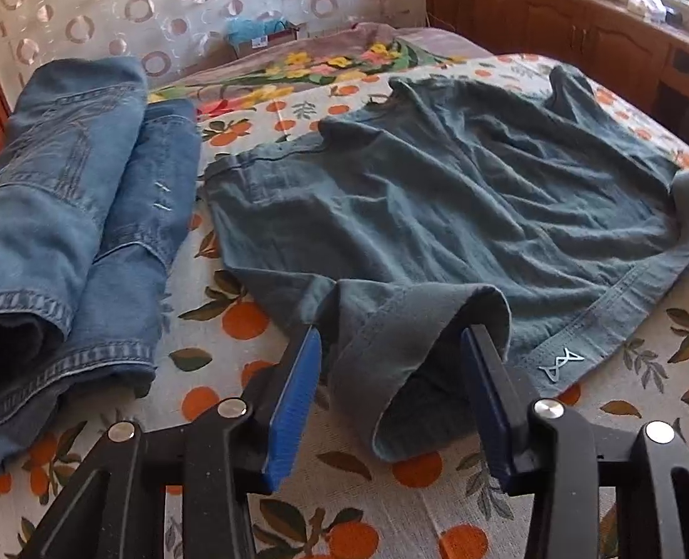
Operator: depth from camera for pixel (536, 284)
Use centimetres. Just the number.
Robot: 19.5
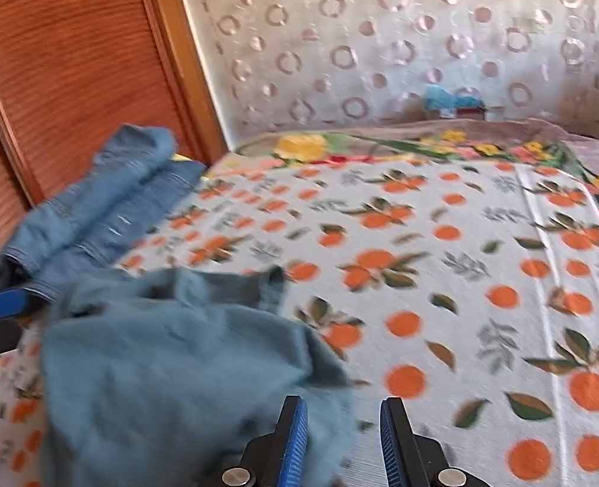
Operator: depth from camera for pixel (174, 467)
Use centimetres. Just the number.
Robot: 11.8
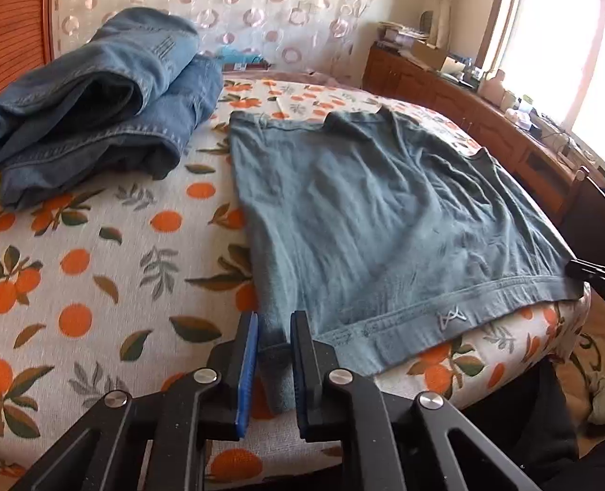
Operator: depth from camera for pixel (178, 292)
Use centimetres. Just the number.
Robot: 14.2
